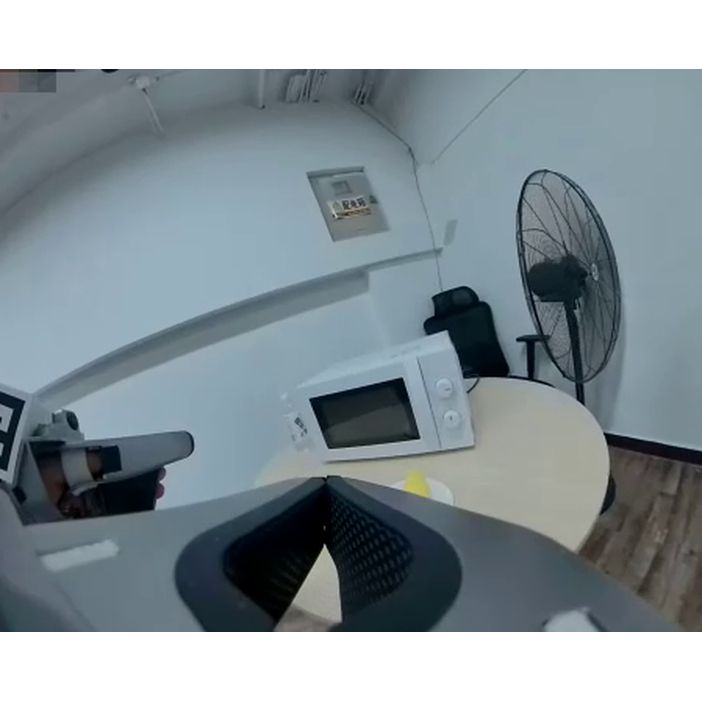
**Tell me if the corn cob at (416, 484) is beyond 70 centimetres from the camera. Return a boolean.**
false

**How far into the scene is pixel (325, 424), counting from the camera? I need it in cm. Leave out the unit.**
63.9

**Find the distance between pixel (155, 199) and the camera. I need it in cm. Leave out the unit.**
106.6

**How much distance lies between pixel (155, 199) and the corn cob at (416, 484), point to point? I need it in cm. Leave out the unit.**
193.2

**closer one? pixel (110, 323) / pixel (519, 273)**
pixel (110, 323)

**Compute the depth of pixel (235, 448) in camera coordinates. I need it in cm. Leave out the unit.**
132.0

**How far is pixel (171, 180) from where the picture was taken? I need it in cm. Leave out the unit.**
109.7

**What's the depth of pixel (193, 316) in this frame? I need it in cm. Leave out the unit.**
114.9

